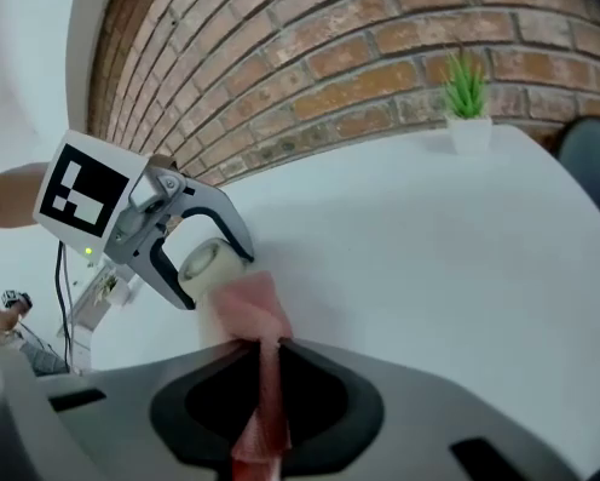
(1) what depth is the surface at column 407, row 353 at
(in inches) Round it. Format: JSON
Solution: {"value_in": 4}
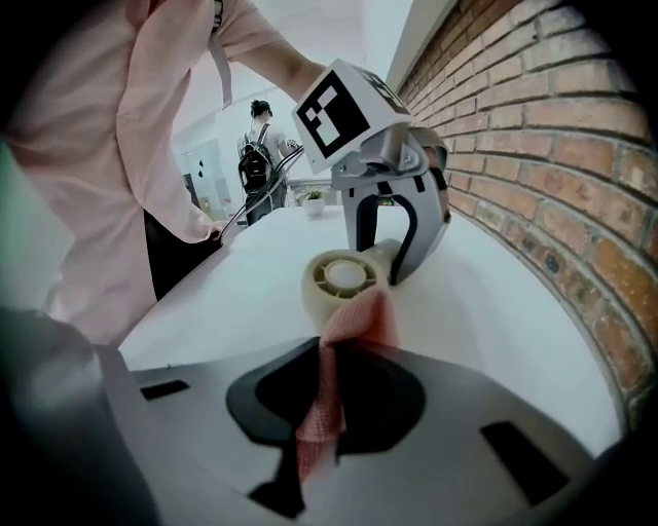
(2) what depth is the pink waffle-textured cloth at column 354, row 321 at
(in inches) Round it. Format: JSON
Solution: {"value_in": 4}
